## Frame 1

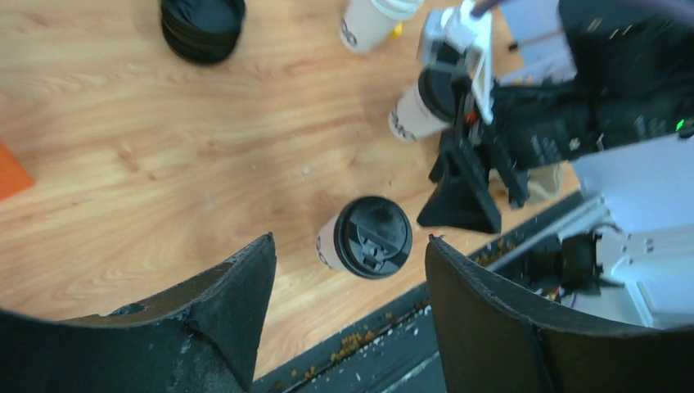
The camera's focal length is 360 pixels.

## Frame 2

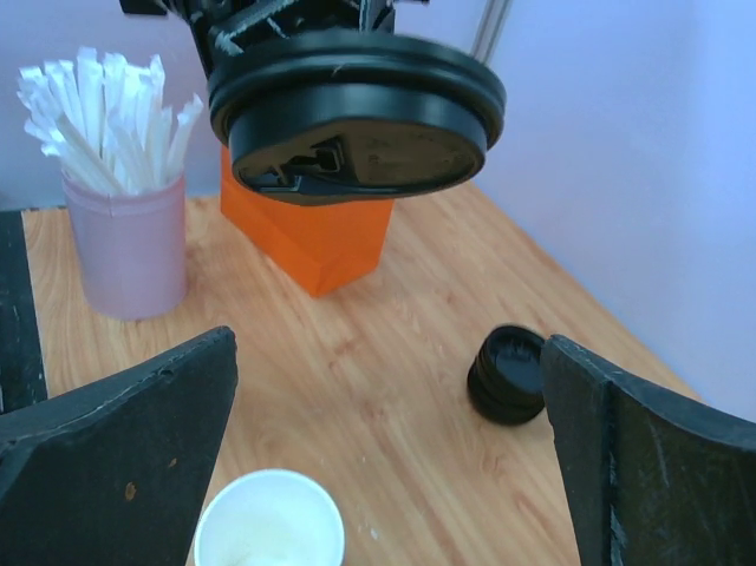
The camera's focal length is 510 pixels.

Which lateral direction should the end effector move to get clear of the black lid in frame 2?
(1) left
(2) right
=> (1) left
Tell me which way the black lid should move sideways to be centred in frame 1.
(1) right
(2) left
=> (1) right
